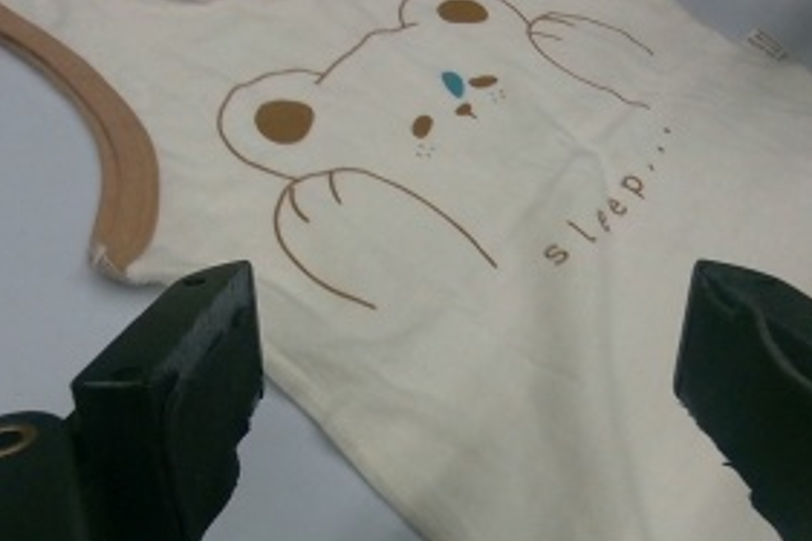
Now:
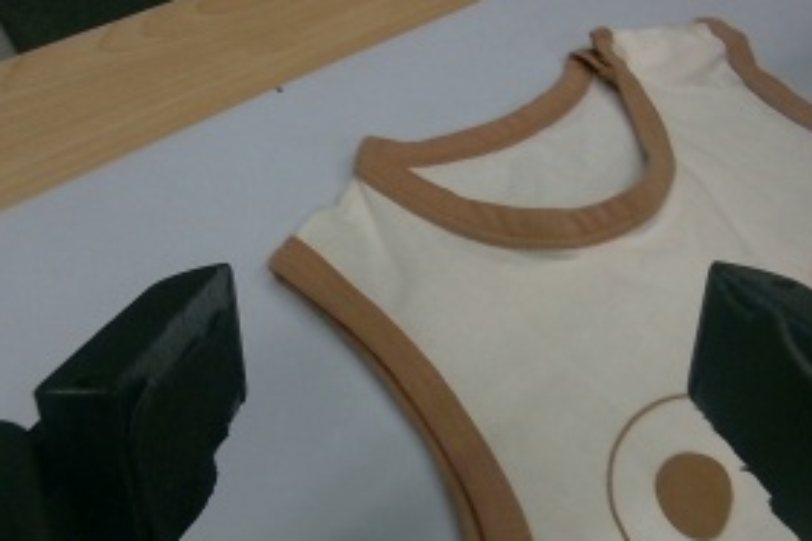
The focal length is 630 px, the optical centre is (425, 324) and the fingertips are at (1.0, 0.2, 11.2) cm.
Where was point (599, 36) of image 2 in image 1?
out of view
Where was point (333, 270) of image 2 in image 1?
[2, 5]
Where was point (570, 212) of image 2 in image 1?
out of view
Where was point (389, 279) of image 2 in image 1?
[50, 12]
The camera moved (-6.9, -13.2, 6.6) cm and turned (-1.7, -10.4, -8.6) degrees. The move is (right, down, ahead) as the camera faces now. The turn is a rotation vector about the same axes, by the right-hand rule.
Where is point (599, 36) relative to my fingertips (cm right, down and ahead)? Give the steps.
In image 1: out of view, so can't triangulate
Depth: about 25.2 cm
Right of the camera = (x - centre x) * depth / focal length = (599 - 425) * 25.2 / 630 = 7.0 cm
Down from the camera = (y - centre y) * depth / focal length = (36 - 324) * 25.2 / 630 = -11.5 cm
From the fingertips = (right, down, depth) - fingertips = (7.0, -11.5, 25.2) - (1.0, 0.2, 11.2) = (6.0, -11.7, 14.0) cm
Between the fingers? no
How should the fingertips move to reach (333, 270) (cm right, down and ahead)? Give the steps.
In image 1: (2, 5)
Lens distortion: small
Without the rotation = (2, 5) rotated by (1.7, 10.4, 8.6) degrees = (194, -36)
Disparity in y = -36 - 270 = -306 px
Pixels from centre = -36 - 324 = -360 px
Depth = (focal length * move down - pixels from centre * move ahead) / disparity = (630 * (-13.2) - (-360) * 6.6) / (-306) = (-8316 - (-2376)) / (-306) = -5940 / (-306) = 19.4 cm
Right of the camera = (x - centre x) * depth / focal length = (333 - 425) * 19.4 / 630 = -2.8 cm
Down from the camera = (y - centre y) * depth / focal length = (270 - 324) * 19.4 / 630 = -1.7 cm
From the fingertips = (right, down, depth) - fingertips = (-2.8, -1.7, 19.4) - (1.0, 0.2, 11.2) = (-3.8, -1.9, 8.2) cm
Between the fingers? no
